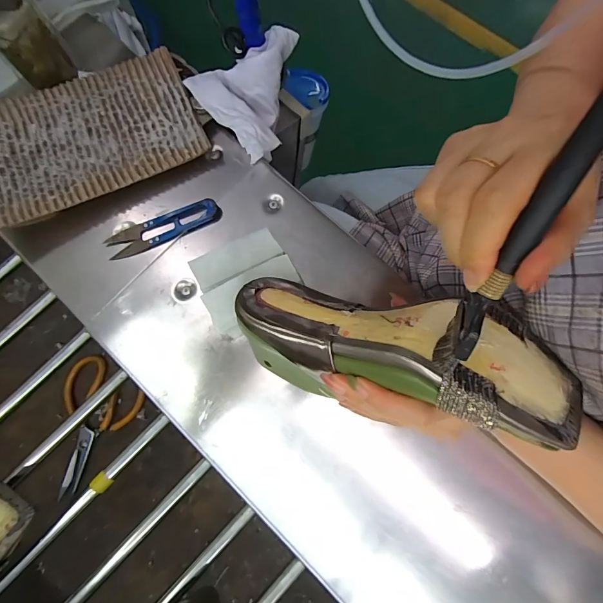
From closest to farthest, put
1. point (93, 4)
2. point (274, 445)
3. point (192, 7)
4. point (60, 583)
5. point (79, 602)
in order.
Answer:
1. point (79, 602)
2. point (93, 4)
3. point (60, 583)
4. point (274, 445)
5. point (192, 7)

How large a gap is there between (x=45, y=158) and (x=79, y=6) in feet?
0.658

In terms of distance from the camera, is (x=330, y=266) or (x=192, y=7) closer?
(x=330, y=266)

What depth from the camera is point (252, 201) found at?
377mm

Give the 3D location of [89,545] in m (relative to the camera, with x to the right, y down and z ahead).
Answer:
(-0.296, 0.342, 0.507)

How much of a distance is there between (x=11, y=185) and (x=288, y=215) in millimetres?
267

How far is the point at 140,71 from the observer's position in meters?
0.384

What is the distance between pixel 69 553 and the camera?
19.90 inches

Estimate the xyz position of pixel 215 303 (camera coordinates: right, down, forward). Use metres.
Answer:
(-0.075, 0.002, 0.314)

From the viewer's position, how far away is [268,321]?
25.7cm

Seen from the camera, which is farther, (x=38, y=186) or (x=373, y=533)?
(x=373, y=533)

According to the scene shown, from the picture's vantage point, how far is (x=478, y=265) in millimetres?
170

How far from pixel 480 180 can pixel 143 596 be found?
65.3 cm

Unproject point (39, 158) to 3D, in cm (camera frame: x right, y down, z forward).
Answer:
(-25.9, -14.1, 35.8)

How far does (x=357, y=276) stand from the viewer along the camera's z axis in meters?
0.363

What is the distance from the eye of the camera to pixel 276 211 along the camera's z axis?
373 mm

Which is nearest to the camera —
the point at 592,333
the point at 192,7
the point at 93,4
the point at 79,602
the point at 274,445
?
the point at 592,333

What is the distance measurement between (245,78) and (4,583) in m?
0.543

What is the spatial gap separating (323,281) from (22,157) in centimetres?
32.0

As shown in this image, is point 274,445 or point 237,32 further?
point 274,445

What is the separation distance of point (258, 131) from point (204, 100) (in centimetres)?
6.4

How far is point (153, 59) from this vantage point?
38.5cm

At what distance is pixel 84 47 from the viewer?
0.445 meters
